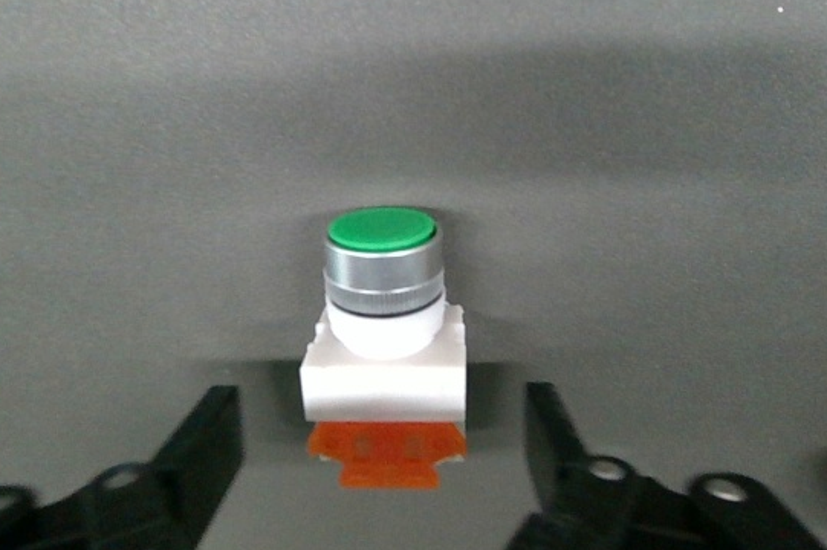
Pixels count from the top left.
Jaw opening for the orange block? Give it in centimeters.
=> Approx. 1.6 centimetres
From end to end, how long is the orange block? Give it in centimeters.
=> Approx. 3.6 centimetres
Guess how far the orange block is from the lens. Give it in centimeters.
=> Approx. 13.8 centimetres
